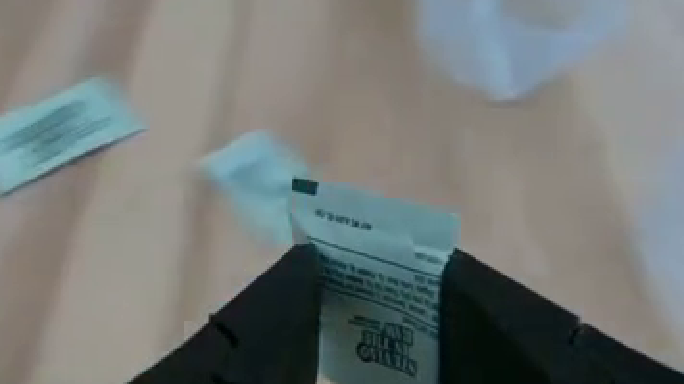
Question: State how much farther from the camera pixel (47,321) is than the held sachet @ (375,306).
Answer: 9.8 cm.

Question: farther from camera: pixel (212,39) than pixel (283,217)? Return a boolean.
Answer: True

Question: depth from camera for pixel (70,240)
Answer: 21.8 cm.

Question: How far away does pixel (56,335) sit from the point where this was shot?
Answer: 19.8 cm.

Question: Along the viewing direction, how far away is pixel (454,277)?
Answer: 9.2 cm.

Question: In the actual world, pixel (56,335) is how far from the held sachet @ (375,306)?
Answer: 14.0 cm.

